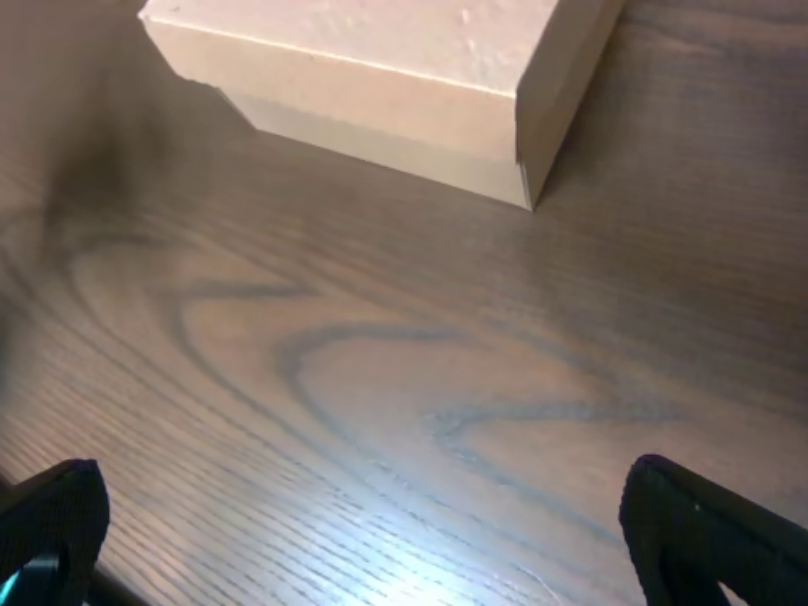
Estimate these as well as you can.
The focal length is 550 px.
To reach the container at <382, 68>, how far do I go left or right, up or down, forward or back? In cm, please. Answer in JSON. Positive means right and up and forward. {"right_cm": 0.8, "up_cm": 6.6, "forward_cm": 15.5}
